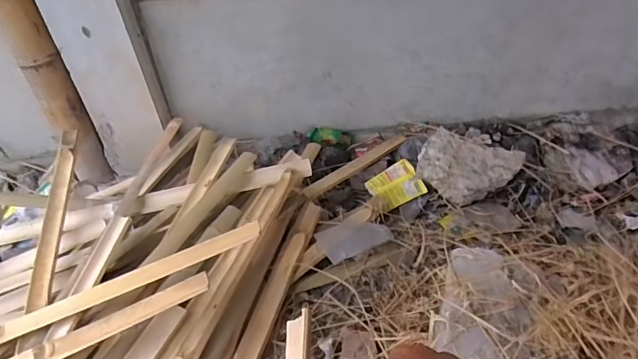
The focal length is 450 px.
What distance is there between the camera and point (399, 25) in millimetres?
1011

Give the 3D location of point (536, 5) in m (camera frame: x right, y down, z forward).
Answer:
(0.471, -0.377, 0.973)

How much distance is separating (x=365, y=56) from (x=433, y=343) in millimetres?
659

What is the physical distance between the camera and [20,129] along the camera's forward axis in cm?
116.3

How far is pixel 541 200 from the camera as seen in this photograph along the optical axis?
100.7 cm

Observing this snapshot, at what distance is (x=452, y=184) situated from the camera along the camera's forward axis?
3.296 ft

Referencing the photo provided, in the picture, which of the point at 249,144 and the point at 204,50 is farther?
the point at 249,144

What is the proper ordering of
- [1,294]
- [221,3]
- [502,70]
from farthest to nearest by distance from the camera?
1. [502,70]
2. [221,3]
3. [1,294]

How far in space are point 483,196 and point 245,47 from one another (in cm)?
64.2

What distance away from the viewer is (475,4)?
95.8 centimetres

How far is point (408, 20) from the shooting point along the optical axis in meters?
1.00

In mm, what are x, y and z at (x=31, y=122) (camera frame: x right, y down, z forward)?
(-743, -146, 1159)

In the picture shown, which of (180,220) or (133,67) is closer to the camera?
(180,220)

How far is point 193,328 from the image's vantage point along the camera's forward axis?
733 mm

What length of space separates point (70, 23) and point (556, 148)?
1.11 metres

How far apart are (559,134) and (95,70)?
3.593 ft

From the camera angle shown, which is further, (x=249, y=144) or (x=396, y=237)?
(x=249, y=144)

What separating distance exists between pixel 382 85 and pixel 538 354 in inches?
26.83

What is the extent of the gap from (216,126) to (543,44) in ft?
2.65

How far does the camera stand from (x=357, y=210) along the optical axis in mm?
990

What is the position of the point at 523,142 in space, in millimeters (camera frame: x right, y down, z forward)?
(509, -92, 1119)

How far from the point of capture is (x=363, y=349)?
77.2 centimetres

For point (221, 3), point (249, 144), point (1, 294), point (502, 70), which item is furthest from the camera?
point (249, 144)
